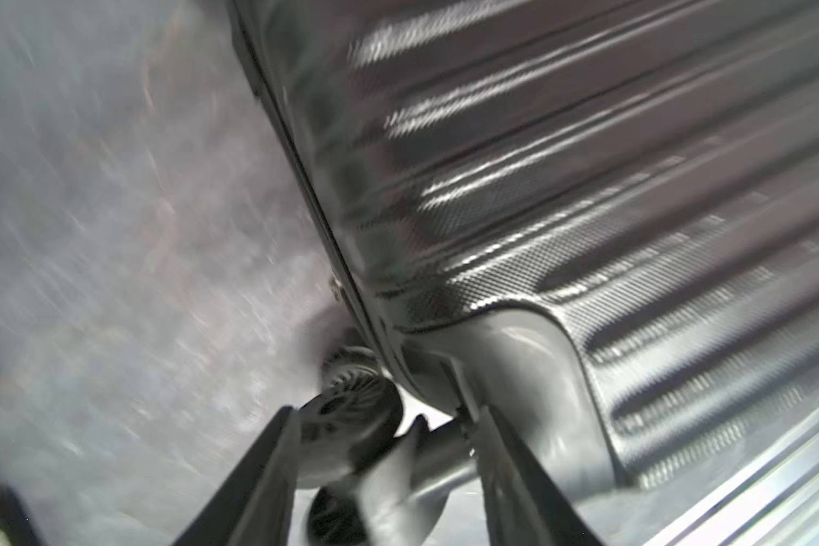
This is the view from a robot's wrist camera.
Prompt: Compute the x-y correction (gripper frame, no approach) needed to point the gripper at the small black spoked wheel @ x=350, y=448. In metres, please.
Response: Left 0.010 metres, then down 0.021 metres

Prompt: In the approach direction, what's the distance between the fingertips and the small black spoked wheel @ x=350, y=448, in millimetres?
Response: 10 millimetres

